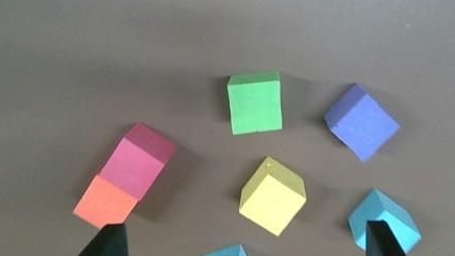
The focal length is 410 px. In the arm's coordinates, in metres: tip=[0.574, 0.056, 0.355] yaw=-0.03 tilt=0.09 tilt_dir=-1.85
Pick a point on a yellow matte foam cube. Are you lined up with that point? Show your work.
Yellow matte foam cube: at (273, 194)
Going straight down, the gripper lands at: (269, 68)
Gap right in the picture ≈ 0.004 m
Gap up in the picture ≈ -0.146 m
Picture right, in the arm's axes = (cos(yaw), sin(yaw)) = (cos(-0.03), sin(-0.03)) = (1.000, -0.030)
Picture up, in the arm's axes = (-sin(yaw), cos(yaw)) = (0.030, 1.000)
Move = gap right × picture right + gap up × picture up = 0.004 × (1.000, -0.030) + (-0.146) × (0.030, 1.000) = (0.000, -0.146) m
New position = tip + move = (0.574, 0.056) + (0.000, -0.146) = (0.574, -0.090) m
Distance to move = √(0.000² + (-0.146)²) = 0.146 m
Lined up (within 0.02 m)? 0.146 ≥ 0.02, so no
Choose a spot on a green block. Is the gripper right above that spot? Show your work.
Green block: at (255, 93)
Going straight down, the gripper lands at: (269, 68)
Gap right in the picture ≈ -0.015 m
Gap up in the picture ≈ -0.018 m
Picture right, in the arm's axes = (cos(yaw), sin(yaw)) = (cos(-0.03), sin(-0.03)) = (1.000, -0.030)
Picture up, in the arm's axes = (-sin(yaw), cos(yaw)) = (0.030, 1.000)
Move = gap right × picture right + gap up × picture up = -0.015 × (1.000, -0.030) + (-0.018) × (0.030, 1.000) = (-0.016, -0.018) m
New position = tip + move = (0.574, 0.056) + (-0.016, -0.018) = (0.558, 0.038) m
Distance to move = √((-0.016)² + (-0.018)²) = 0.024 m
Lined up (within 0.02 m)? 0.024 ≥ 0.02, so no
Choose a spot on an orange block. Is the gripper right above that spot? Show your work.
Orange block: at (103, 205)
Going straight down, the gripper lands at: (269, 68)
Gap right in the picture ≈ -0.204 m
Gap up in the picture ≈ -0.159 m
Picture right, in the arm's axes = (cos(yaw), sin(yaw)) = (cos(-0.03), sin(-0.03)) = (1.000, -0.030)
Picture up, in the arm's axes = (-sin(yaw), cos(yaw)) = (0.030, 1.000)
Move = gap right × picture right + gap up × picture up = -0.204 × (1.000, -0.030) + (-0.159) × (0.030, 1.000) = (-0.209, -0.153) m
New position = tip + move = (0.574, 0.056) + (-0.209, -0.153) = (0.365, -0.097) m
Distance to move = √((-0.209)² + (-0.153)²) = 0.259 m
Lined up (within 0.02 m)? 0.259 ≥ 0.02, so no
